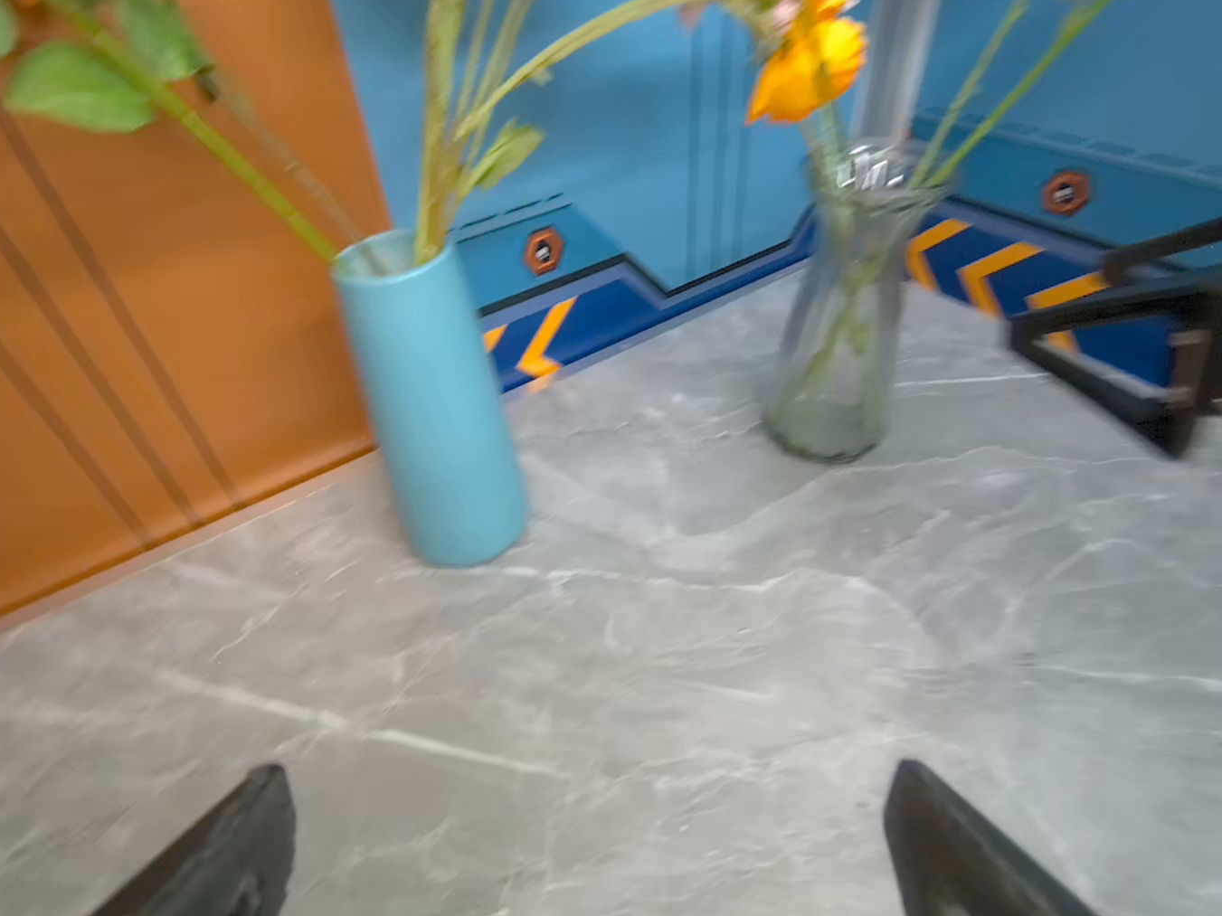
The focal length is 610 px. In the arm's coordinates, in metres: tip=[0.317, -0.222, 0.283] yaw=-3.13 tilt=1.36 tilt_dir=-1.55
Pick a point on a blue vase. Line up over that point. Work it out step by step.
Blue vase: pixel (430, 387)
Going straight down, the gripper lands: below the image
Gap right in the image ≈ -0.099 m
Gap up in the image ≈ 0.269 m
Image right, in the arm's axes = (cos(yaw), sin(yaw)) = (cos(-3.13), sin(-3.13)) = (-1.000, -0.012)
Image up, in the arm's axes = (-sin(yaw), cos(yaw)) = (0.012, -1.000)
Move = gap right * image right + gap up * image up = -0.099 * (-1.000, -0.012) + 0.269 * (0.012, -1.000) = (0.102, -0.268) m
Target = tip + move = (0.317, -0.222) + (0.102, -0.268) = (0.419, -0.490) m
Length of the move = sqrt(0.102^2 + (-0.268)^2) = 0.287 m
Lined up before moving (within 0.02 m)? 0.287 >= 0.02, so no
